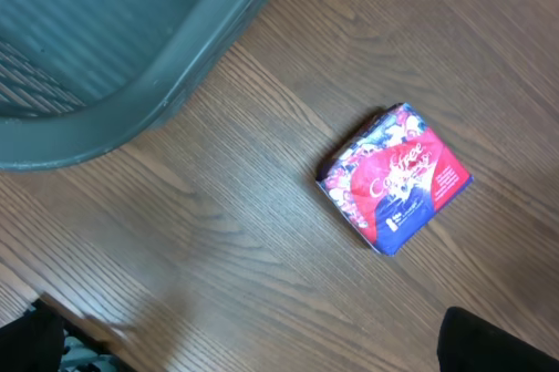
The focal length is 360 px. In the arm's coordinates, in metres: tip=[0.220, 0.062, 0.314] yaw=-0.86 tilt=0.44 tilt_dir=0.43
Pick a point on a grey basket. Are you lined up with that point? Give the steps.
Grey basket: at (112, 123)
Spot straight below the gripper: (207, 220)
Gap right in the picture ≈ -0.054 m
Gap up in the picture ≈ 0.069 m
Picture right, in the arm's axes = (cos(yaw), sin(yaw)) = (cos(-0.86), sin(-0.86)) = (0.652, -0.758)
Picture up, in the arm's axes = (-sin(yaw), cos(yaw)) = (0.758, 0.652)
Move = gap right · picture right + gap up · picture up = -0.054 · (0.652, -0.758) + 0.069 · (0.758, 0.652) = (0.017, 0.086) m
Target = tip + move = (0.220, 0.062) + (0.017, 0.086) = (0.237, 0.148) m
Distance to move = √(0.017² + 0.086²) = 0.088 m
Lined up (within 0.02 m)? 0.088 ≥ 0.02, so no
